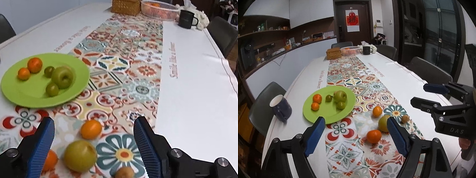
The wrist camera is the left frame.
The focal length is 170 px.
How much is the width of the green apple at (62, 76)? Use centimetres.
5

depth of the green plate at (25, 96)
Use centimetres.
35

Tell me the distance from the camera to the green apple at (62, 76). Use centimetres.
36

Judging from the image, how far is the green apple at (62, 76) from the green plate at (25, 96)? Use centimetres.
9

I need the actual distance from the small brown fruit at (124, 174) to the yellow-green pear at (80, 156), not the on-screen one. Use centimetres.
7

